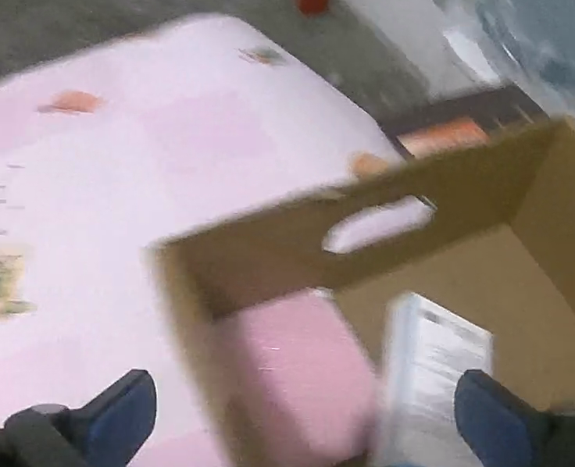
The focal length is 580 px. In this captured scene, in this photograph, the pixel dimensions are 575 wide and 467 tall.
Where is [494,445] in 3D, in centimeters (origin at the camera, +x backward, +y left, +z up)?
(-11.1, -4.3, -4.5)

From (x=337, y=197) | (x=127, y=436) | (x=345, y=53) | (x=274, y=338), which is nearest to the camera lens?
(x=127, y=436)

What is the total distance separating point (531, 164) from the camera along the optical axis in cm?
38.7

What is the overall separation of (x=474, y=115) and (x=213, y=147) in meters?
0.315

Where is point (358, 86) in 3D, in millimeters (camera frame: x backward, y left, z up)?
(-1366, -171, 356)

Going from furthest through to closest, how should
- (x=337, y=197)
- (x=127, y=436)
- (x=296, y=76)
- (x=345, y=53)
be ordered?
(x=345, y=53) → (x=296, y=76) → (x=337, y=197) → (x=127, y=436)

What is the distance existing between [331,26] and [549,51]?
92.3 centimetres

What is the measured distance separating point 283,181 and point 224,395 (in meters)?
0.264

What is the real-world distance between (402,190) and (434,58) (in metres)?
1.101

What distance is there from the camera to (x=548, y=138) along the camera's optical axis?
37.4 cm

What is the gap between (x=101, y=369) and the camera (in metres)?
0.359

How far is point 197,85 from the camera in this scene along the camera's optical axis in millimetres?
544

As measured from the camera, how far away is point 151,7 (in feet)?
5.011

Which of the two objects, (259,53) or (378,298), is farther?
(259,53)

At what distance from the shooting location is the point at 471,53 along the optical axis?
825 millimetres

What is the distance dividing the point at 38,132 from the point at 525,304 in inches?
17.28

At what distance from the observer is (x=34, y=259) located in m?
0.408

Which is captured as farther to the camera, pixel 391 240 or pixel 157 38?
pixel 157 38

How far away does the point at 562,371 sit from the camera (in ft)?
1.212

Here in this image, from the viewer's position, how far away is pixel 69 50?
4.577 feet

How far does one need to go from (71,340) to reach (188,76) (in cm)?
29.3

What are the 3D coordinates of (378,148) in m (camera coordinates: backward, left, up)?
(-0.536, -0.085, 0.080)

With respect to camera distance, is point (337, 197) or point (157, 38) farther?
point (157, 38)
